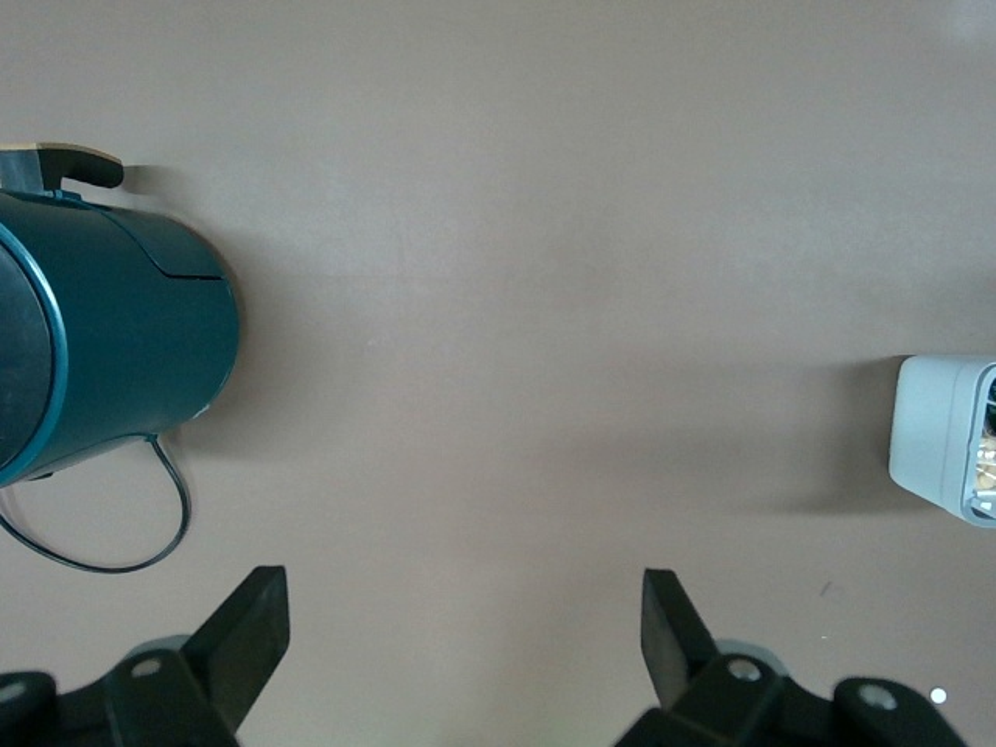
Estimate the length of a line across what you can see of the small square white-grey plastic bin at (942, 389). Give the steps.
Real size: about 14.4 cm
Opposite edges: (943, 355), (943, 506)
Apparent size = 506 - 355 = 151 px
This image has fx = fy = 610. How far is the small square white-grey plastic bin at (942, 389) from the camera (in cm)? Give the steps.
Distance from the camera = focal length * real size / apparent size = 610 * 14.4 / 151 = 58.2 cm
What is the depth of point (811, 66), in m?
0.593
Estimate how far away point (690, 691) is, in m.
0.102
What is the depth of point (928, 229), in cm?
61.4
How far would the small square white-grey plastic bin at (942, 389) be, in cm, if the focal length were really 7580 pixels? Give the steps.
Distance from the camera = focal length * real size / apparent size = 7580 * 14.4 / 151 = 722.9 cm
